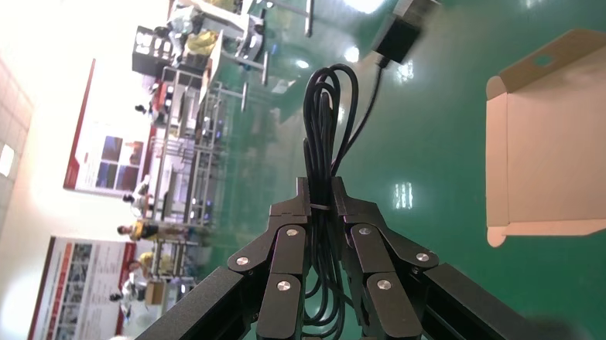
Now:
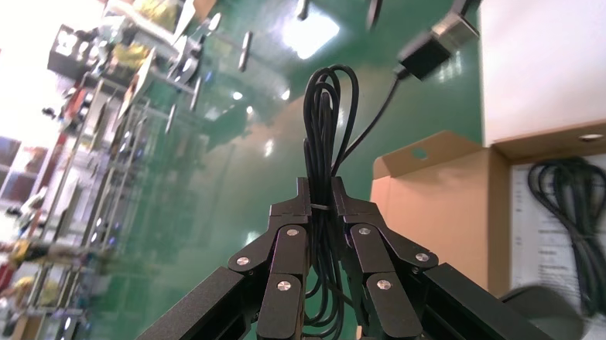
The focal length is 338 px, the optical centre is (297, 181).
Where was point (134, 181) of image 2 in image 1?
[218, 161]
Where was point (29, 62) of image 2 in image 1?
[118, 66]
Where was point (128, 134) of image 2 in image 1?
[206, 118]
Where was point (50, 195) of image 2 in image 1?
[153, 181]
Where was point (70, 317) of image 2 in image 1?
[183, 284]
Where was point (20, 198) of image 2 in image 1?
[129, 188]
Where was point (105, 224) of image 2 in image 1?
[200, 202]
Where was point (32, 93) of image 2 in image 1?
[123, 94]
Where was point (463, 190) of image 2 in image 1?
[598, 84]
